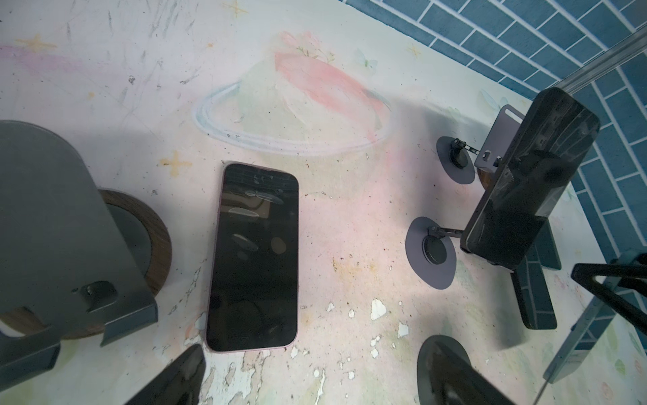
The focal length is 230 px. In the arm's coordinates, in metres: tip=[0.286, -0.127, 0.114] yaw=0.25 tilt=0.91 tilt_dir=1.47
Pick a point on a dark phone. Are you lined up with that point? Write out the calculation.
Dark phone: at (254, 279)
Where the gripper would land, going straight down: (260, 336)
Offset right in the picture ≈ -0.009 m
Offset up in the picture ≈ 0.042 m
Picture right, in the arm's axes = (cos(yaw), sin(yaw)) = (cos(0.25), sin(0.25)) = (0.969, 0.247)
Picture up, in the arm's axes = (-sin(yaw), cos(yaw)) = (-0.247, 0.969)
Move = offset right * picture right + offset up * picture up = -0.009 * (0.969, 0.247) + 0.042 * (-0.247, 0.969) = (-0.019, 0.038) m
New position = tip + move = (0.286, -0.127) + (-0.019, 0.038) = (0.267, -0.089) m
Distance to move = sqrt((-0.019)^2 + 0.038^2) = 0.042 m
Lined up (within 0.02 m)? 0.042 >= 0.02, so no
